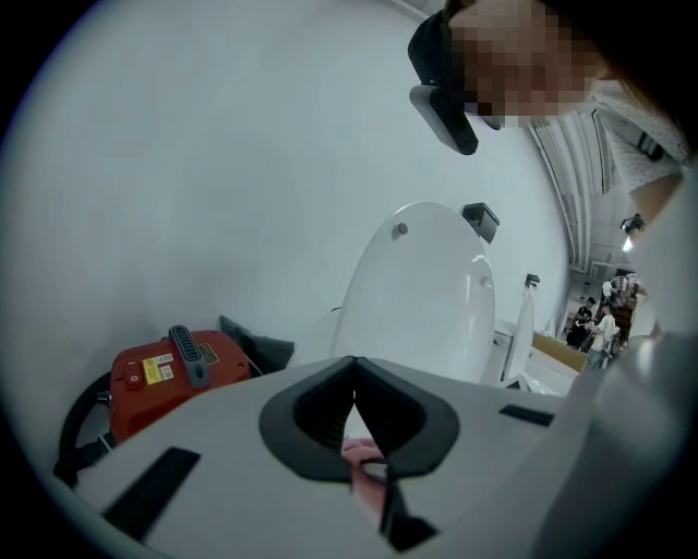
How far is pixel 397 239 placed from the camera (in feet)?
0.665

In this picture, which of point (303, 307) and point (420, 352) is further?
point (303, 307)

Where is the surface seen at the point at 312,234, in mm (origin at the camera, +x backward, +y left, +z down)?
(-492, 120, -138)

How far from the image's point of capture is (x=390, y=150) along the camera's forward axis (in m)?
0.505

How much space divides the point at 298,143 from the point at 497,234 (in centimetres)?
109.0

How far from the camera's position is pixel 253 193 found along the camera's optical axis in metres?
0.418

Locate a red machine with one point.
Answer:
(176, 372)

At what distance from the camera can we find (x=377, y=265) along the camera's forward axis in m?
0.186

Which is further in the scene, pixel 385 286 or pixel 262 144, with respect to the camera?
pixel 262 144

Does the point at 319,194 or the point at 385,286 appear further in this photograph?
the point at 319,194

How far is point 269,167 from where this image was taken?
1.361ft

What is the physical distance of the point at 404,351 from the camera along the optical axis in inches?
8.35

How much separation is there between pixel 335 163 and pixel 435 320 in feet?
1.730

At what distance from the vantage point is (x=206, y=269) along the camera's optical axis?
41.3 centimetres

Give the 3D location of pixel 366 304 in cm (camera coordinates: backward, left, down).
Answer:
(-17.8, -1.7, 2.8)

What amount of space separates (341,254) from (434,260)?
0.337 metres

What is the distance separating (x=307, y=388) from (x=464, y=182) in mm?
926

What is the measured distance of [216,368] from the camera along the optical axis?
0.221m
